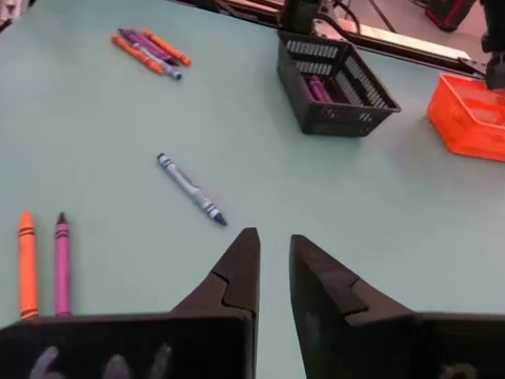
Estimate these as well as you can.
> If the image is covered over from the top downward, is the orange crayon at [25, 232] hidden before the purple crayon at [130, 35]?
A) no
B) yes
A
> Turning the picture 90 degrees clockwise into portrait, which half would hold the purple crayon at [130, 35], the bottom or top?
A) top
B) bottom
A
